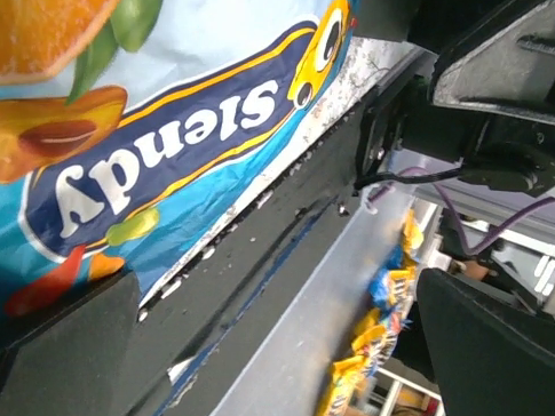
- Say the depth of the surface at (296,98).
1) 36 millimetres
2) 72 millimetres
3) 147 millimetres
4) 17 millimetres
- 3
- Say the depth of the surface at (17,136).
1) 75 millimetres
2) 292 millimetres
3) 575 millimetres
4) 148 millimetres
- 1
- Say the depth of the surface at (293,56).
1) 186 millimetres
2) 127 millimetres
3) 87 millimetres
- 2
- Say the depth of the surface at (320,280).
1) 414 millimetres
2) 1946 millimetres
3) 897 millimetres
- 1
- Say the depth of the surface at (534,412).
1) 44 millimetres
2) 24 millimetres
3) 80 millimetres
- 3
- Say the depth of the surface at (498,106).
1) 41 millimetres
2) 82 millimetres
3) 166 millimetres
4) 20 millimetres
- 3
